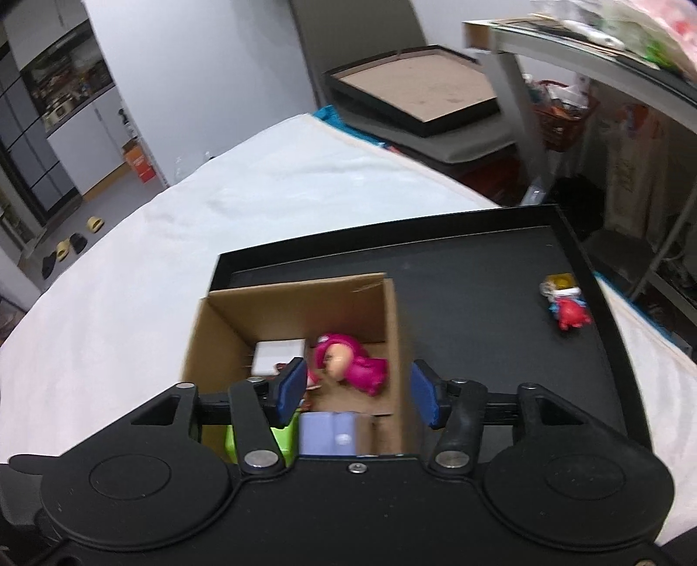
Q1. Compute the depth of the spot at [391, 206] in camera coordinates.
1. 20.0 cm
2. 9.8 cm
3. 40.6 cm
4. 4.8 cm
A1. 3

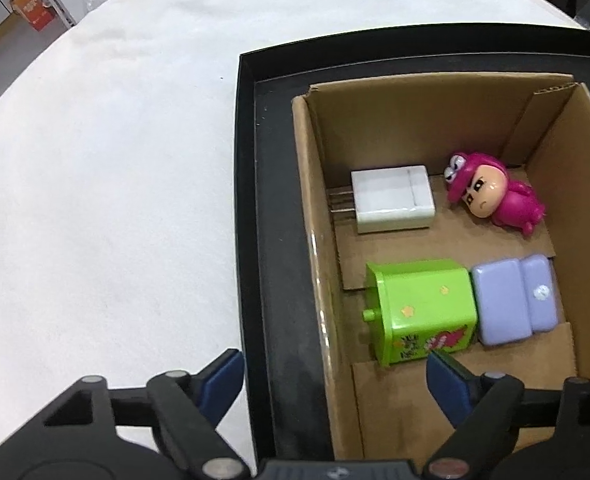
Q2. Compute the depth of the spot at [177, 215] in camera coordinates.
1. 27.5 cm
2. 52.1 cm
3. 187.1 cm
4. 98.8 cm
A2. 1

